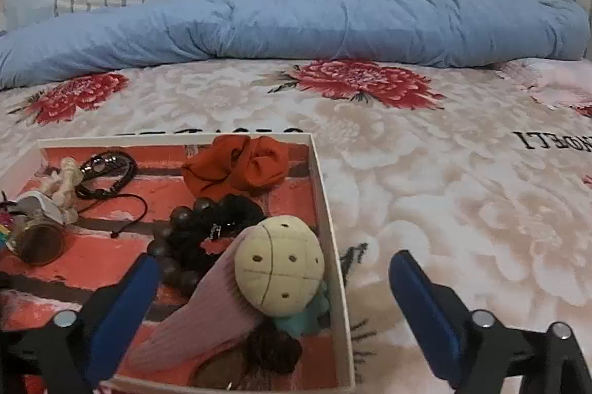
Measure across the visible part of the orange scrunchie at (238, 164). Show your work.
Real size ≈ 9.0 cm
Opposite edges: (182, 174), (288, 156)
Size in the image = √((288 - 182)² + (174 - 156)²) = 108 px
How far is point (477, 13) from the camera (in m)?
0.561
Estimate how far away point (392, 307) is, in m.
0.178
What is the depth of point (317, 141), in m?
0.357
